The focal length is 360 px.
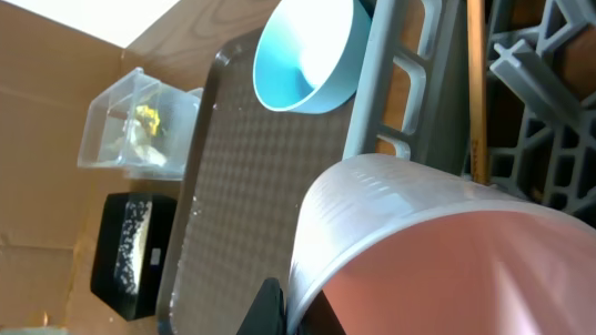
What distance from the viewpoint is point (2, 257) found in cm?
86.9

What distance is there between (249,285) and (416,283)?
0.828 feet

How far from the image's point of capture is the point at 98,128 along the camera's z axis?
0.678m

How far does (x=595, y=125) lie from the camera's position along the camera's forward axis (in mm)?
172

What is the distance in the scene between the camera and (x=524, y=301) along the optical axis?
0.388 feet

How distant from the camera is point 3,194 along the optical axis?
86.8 cm

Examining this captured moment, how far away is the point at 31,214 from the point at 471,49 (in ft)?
3.540

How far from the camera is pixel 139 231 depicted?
0.614m

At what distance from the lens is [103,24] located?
910 mm

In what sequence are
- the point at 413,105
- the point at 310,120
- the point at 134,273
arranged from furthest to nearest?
the point at 134,273 → the point at 310,120 → the point at 413,105

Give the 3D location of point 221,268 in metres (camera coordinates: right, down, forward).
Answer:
(-0.087, 0.115, 0.401)

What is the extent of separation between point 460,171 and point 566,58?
7.8cm

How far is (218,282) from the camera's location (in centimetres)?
40.2

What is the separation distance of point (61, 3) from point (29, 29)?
14.5cm

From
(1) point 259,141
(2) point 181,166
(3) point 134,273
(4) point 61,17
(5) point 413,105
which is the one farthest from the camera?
(4) point 61,17

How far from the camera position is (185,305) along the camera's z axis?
17.55 inches

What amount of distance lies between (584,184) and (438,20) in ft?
0.342

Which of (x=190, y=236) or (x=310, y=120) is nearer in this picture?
(x=310, y=120)

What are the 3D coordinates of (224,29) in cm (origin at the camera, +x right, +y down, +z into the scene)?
(-10.9, -20.5, 53.3)

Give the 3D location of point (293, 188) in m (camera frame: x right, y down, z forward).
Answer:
(-0.004, 0.019, 0.339)

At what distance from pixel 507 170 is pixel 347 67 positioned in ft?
0.431

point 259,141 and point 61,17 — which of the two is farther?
point 61,17

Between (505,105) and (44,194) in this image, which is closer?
(505,105)
